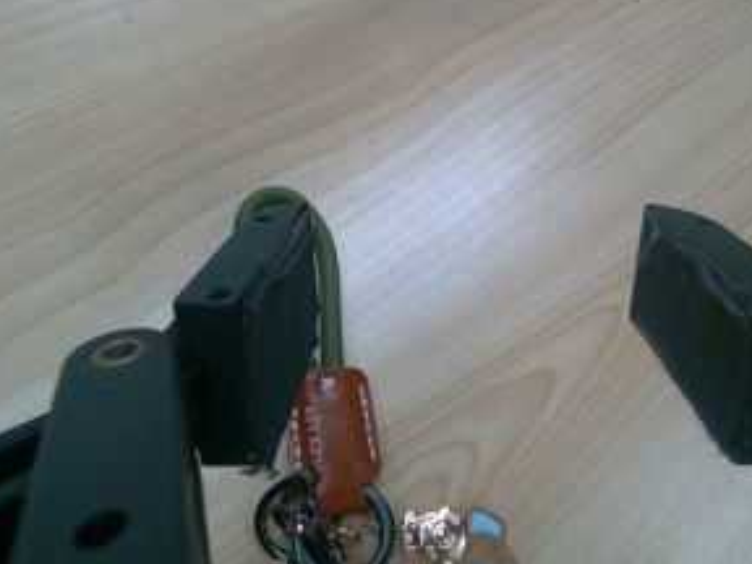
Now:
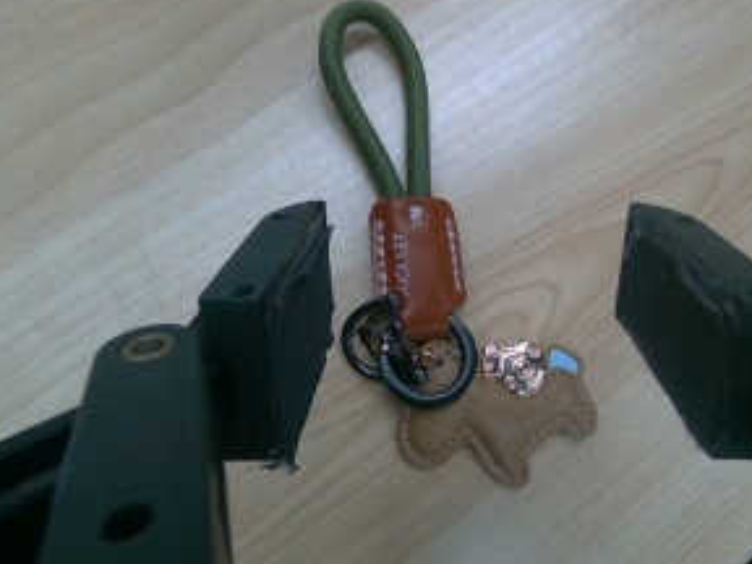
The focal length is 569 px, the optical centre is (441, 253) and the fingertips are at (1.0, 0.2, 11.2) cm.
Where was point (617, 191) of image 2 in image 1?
[525, 344]
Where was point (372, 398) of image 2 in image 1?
out of view
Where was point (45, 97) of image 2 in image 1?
out of view
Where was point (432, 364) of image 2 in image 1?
[349, 541]
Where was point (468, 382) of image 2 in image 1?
[387, 557]
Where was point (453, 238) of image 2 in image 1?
[366, 406]
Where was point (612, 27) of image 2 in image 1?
[507, 194]
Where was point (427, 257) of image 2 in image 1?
[341, 427]
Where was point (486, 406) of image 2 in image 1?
out of view
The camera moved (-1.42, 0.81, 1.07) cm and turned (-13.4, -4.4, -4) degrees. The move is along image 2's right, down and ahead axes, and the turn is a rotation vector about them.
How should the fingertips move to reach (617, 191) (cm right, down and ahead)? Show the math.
Match in image 1: (525, 344)
Lens distortion: small
Corrected for the turn = (525, 344) rotated by (13.4, 4.4, 4) degrees = (567, 218)
Parallax in x = 567 - 617 = -50 px
Pixels from centre = 567 - 441 = 126 px
Depth = (focal length · move right - pixels from centre · move ahead) / parallax = (569 · (-1.42) - 126 · 1.07) / (-50) = (-807.98 - 134.82) / (-50) = -942.8 / (-50) = 18.9 cm
Right of the camera = (x - centre x) · depth / focal length = (617 - 441) · 18.9 / 569 = 5.8 cm
Down from the camera = (y - centre y) · depth / focal length = (191 - 253) · 18.9 / 569 = -2.1 cm
From the fingertips = (right, down, depth) - fingertips = (5.8, -2.1, 18.9) - (1.0, 0.2, 11.2) = (4.8, -2.3, 7.7) cm
Is that point where the fingertips would close? no
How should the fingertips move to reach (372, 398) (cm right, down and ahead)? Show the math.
Match in image 1: out of view, so can't triangulate
Estimated depth ≈ 16.2 cm
Right of the camera = (x - centre x) · depth / focal length = (372 - 441) · 16.2 / 569 = -2.0 cm
Down from the camera = (y - centre y) · depth / focal length = (398 - 253) · 16.2 / 569 = 4.1 cm
From the fingertips = (right, down, depth) - fingertips = (-2.0, 4.1, 16.2) - (1.0, 0.2, 11.2) = (-3.0, 3.9, 5.0) cm
Is that point where the fingertips would close? no
